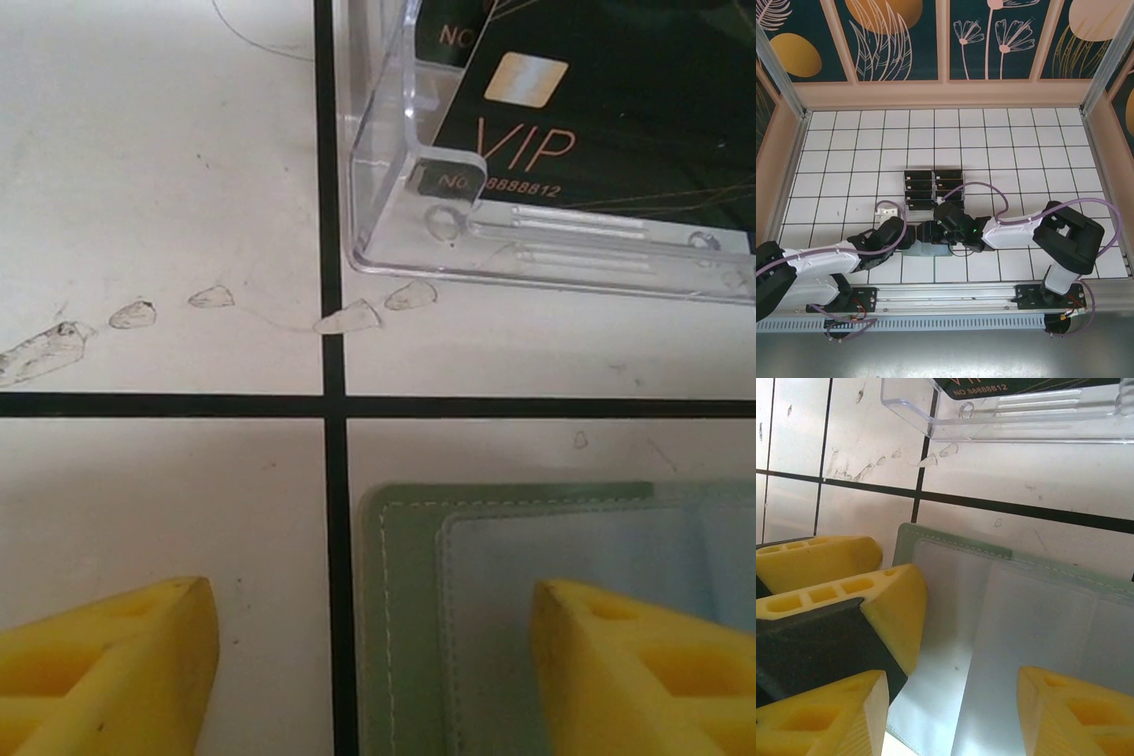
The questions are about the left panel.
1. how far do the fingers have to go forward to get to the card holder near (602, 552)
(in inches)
0.7 in
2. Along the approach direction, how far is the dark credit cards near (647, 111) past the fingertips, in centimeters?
4.6 cm
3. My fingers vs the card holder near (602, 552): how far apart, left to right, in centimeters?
right 4.2 cm
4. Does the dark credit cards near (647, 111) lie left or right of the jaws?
right
